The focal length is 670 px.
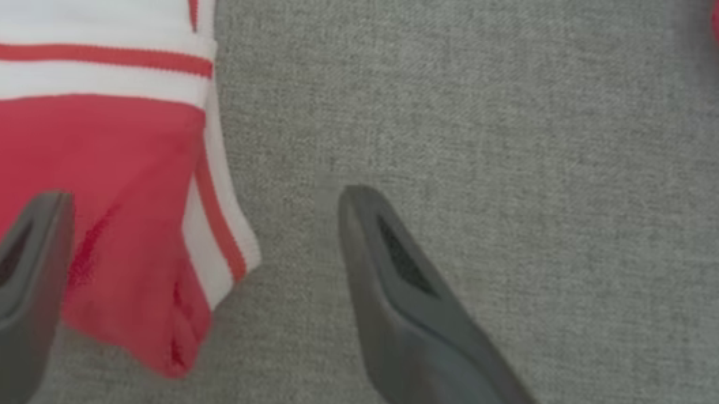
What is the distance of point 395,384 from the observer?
0.290 ft

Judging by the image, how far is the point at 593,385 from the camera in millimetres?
151

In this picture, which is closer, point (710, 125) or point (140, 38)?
point (140, 38)

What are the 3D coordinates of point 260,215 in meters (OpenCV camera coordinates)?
(-0.021, 0.003, 0.143)

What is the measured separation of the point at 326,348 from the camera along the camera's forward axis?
0.140 meters

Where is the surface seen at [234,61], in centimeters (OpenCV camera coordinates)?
(-2.8, -3.2, 15.1)

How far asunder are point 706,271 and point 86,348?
0.135 metres

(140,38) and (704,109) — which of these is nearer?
(140,38)

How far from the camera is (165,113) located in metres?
0.128

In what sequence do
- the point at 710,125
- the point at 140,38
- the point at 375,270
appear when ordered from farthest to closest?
the point at 710,125
the point at 140,38
the point at 375,270

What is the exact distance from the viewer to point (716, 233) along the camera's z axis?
166 millimetres

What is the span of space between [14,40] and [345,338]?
9.5 cm

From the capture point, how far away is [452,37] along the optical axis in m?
0.165

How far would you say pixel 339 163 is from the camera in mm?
150

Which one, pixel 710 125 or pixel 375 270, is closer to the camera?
pixel 375 270

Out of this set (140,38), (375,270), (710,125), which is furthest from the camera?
(710,125)

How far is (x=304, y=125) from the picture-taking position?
15.1 centimetres

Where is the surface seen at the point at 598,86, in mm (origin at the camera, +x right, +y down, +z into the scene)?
(55, -27, 170)

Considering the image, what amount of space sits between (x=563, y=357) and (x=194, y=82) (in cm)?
9.6

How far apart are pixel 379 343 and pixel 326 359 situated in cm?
5.1

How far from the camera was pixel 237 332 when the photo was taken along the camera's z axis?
0.449ft

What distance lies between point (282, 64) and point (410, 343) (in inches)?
3.47
